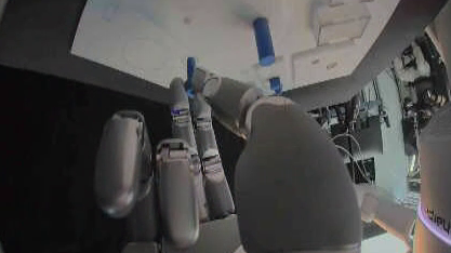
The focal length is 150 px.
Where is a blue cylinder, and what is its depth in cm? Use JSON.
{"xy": [262, 32], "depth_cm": 12.7}
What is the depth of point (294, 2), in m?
0.12
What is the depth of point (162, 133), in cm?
33.4
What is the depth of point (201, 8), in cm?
11.7
